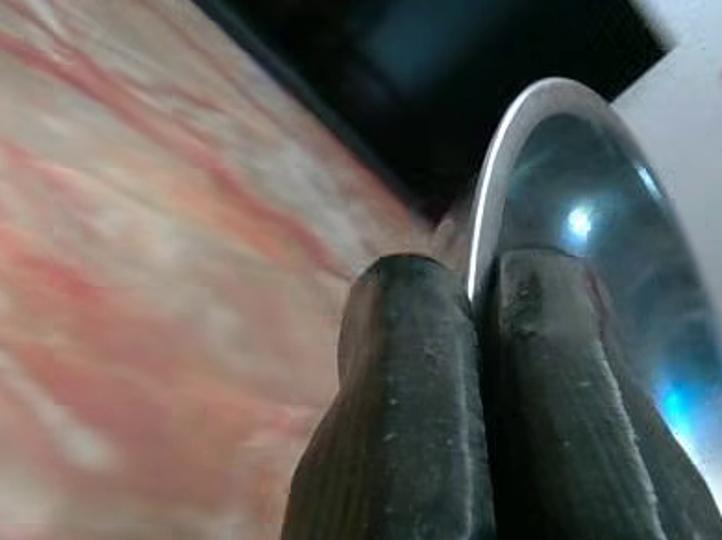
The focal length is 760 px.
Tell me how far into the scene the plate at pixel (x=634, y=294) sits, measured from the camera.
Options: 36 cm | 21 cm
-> 21 cm
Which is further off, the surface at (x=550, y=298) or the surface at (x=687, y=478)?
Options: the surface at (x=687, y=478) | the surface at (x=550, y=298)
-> the surface at (x=550, y=298)
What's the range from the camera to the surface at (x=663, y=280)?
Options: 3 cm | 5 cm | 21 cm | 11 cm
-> 21 cm
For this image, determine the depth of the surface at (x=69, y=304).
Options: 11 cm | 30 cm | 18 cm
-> 30 cm
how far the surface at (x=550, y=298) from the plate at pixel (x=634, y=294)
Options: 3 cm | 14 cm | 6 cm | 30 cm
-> 14 cm
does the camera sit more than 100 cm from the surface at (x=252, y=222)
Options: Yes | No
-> No
